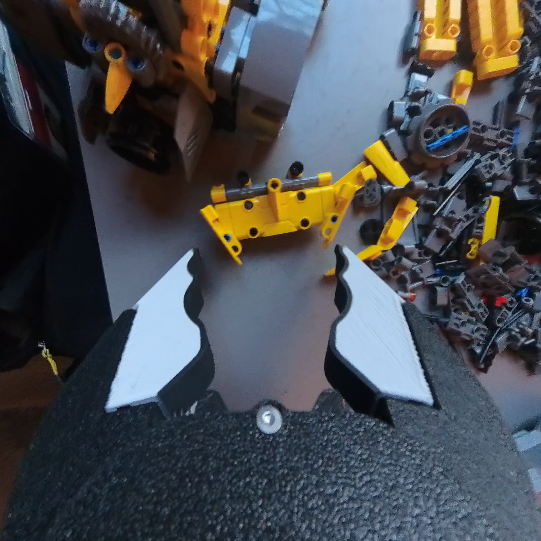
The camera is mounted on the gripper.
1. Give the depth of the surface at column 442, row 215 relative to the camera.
around 15.4 centimeters
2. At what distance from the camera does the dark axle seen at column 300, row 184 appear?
around 14.5 centimeters
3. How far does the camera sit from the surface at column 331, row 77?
around 15.7 centimeters
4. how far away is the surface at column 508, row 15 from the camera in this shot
around 14.7 centimeters
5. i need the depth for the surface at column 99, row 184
around 15.2 centimeters
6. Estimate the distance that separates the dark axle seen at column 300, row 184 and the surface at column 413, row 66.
around 11.4 centimeters
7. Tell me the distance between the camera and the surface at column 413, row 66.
around 15.6 centimeters
